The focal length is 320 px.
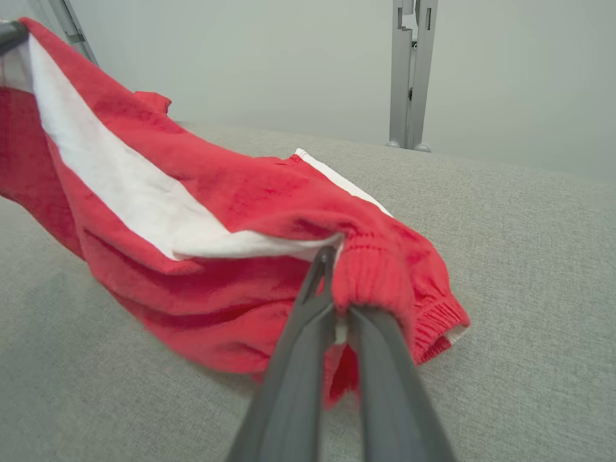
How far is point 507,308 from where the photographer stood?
220 millimetres

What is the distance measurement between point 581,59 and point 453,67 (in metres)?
0.208

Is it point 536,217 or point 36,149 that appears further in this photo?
point 536,217

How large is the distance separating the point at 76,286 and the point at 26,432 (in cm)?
12.5

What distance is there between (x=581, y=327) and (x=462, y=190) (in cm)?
17.3

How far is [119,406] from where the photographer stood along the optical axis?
0.724 ft

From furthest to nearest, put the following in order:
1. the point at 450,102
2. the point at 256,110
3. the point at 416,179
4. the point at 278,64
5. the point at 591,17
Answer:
1. the point at 256,110
2. the point at 278,64
3. the point at 450,102
4. the point at 591,17
5. the point at 416,179

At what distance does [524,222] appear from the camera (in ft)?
0.937

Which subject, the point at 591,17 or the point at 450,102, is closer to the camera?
the point at 591,17

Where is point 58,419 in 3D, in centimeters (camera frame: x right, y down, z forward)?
(-17.4, 13.2, 22.4)

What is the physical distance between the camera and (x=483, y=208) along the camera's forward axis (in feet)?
1.005

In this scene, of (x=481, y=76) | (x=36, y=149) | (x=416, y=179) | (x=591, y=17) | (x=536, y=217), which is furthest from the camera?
(x=481, y=76)

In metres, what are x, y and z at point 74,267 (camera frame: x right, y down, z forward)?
(-0.232, 0.037, 0.324)

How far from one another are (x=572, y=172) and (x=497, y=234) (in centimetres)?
50.0

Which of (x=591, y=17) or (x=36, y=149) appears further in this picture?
(x=591, y=17)

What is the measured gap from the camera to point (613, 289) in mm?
221

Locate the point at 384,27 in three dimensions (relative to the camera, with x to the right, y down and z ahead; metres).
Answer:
(0.150, -0.400, 0.604)

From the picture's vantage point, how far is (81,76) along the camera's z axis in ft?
0.598

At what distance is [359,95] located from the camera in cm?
71.1

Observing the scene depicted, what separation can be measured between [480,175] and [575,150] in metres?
0.388

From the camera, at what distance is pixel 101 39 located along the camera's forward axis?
37.88 inches

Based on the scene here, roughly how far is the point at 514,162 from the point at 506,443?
639 millimetres

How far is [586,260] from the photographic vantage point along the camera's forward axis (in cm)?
24.3
